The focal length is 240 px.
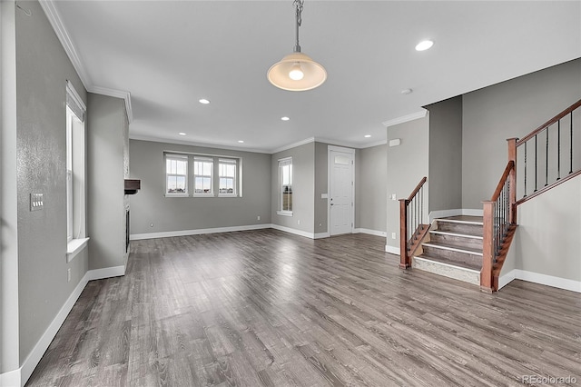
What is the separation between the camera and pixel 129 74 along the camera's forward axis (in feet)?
10.3

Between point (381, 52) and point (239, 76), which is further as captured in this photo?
point (239, 76)

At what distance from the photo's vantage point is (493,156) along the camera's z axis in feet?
15.8

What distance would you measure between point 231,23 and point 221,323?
278 cm

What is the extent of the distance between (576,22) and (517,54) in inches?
19.5

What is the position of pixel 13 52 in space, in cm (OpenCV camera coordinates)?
(-181, -92, 159)

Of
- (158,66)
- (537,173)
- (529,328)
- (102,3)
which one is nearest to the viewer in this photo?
(102,3)

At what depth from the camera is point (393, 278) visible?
362cm

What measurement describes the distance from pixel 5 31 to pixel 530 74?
6.81 m

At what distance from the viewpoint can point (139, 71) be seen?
3041 mm

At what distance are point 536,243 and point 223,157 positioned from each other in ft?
24.4

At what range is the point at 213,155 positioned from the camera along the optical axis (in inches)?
303

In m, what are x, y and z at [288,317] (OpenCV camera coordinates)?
(-0.02, 1.26, 2.48)

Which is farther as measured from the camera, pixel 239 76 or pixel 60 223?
pixel 239 76

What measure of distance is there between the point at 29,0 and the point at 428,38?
129 inches

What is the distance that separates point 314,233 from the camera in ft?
22.1

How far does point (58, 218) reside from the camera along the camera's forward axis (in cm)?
233

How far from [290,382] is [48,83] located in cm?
309

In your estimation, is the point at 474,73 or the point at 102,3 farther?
the point at 474,73

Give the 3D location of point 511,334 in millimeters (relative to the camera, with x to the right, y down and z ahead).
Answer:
(1963, 1253, 2166)

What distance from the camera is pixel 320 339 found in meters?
2.10

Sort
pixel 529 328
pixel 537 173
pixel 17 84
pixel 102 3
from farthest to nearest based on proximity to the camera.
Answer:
pixel 537 173, pixel 529 328, pixel 102 3, pixel 17 84

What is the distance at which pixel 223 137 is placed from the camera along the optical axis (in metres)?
6.66
